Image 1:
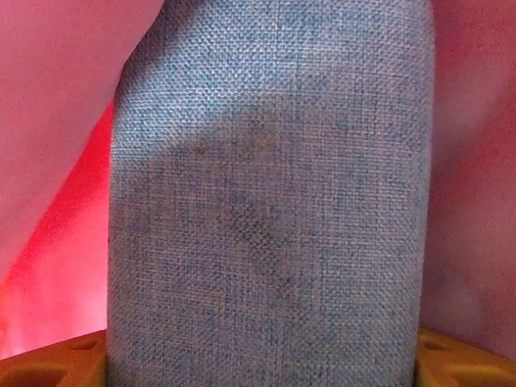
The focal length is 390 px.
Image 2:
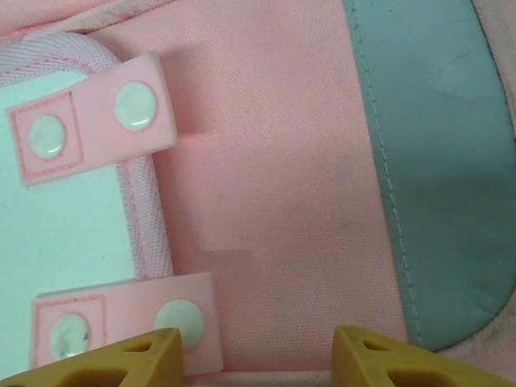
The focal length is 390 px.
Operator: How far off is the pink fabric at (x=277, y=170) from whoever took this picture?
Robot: 11.5 centimeters
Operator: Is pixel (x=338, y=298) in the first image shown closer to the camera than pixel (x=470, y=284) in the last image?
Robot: yes
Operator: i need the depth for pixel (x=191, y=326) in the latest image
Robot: 10.4 centimeters
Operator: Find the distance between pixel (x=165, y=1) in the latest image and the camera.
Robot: 12.2 centimeters
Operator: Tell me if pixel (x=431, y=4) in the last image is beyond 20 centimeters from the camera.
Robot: no
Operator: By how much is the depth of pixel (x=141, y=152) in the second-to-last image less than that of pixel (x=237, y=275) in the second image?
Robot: 3.9 centimeters
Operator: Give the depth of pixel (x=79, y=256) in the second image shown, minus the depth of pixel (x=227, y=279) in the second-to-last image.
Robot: 4.2 centimeters
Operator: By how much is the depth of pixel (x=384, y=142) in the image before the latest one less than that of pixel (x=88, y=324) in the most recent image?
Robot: 3.8 centimeters
